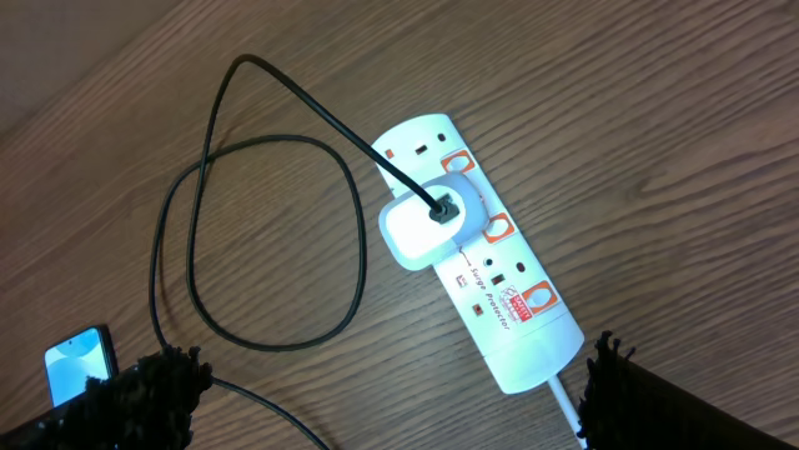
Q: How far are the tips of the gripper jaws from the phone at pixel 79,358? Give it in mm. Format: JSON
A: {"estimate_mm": 429}
